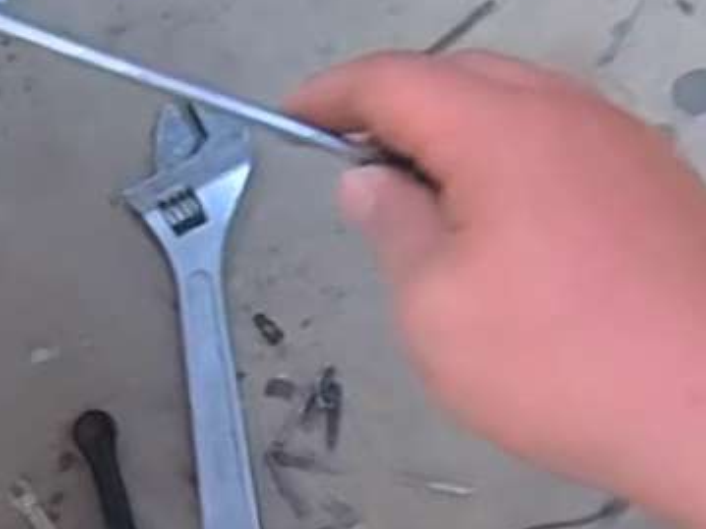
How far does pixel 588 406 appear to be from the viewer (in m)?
0.244

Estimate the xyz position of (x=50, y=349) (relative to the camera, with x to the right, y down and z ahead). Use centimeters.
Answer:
(-20.8, 5.8, 75.8)

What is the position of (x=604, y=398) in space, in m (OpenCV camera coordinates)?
(0.051, 0.028, 0.243)

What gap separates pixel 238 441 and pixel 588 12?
404 mm

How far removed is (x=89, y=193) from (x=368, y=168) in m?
0.516

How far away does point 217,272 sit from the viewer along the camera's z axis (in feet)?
2.523

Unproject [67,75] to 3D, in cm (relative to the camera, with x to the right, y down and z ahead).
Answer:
(-20.7, -13.7, 81.3)

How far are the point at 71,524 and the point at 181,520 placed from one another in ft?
0.239

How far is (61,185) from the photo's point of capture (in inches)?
30.99

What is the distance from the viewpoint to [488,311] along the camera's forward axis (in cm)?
24.8

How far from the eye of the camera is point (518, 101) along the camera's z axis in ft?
0.868

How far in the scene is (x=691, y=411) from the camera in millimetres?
237

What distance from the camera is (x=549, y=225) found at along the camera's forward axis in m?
0.247

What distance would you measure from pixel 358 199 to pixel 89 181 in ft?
1.699

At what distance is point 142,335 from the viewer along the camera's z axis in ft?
2.509

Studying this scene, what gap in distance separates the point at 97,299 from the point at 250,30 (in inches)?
9.03

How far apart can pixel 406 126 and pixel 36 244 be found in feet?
1.795

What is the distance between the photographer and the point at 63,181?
78.8cm
